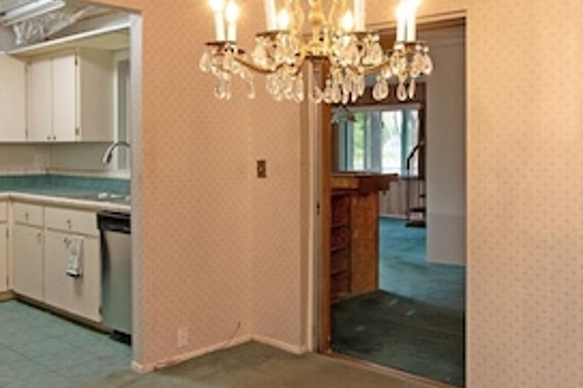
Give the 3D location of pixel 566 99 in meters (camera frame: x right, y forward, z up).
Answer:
(1.24, 2.86, 0.42)

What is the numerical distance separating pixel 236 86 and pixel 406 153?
290 inches

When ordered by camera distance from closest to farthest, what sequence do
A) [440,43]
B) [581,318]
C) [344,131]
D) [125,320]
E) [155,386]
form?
[581,318] < [155,386] < [125,320] < [440,43] < [344,131]

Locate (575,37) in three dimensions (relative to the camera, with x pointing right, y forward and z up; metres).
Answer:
(1.26, 2.81, 0.70)

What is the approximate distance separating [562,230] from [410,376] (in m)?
1.29

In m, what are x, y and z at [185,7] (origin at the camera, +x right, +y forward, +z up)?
(-0.63, 3.95, 1.13)

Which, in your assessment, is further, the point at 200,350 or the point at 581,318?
the point at 200,350

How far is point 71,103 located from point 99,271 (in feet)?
6.13

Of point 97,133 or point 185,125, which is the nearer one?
point 185,125

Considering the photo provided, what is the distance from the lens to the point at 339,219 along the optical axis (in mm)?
5707

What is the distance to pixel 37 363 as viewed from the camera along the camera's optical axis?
4.05m

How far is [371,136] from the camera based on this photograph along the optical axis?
1183 centimetres

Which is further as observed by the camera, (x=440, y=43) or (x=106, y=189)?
(x=440, y=43)

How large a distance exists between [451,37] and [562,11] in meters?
4.35

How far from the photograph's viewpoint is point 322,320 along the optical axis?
418 cm

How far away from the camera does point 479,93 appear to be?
3153 mm

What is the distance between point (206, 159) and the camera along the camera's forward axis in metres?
4.12

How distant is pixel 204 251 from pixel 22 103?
3.10 m

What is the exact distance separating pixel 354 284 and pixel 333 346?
155 cm

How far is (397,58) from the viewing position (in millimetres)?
1767

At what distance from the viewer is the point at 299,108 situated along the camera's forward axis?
13.6ft

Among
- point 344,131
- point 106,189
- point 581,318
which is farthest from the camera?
point 344,131

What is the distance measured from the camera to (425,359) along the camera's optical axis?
4.04 meters
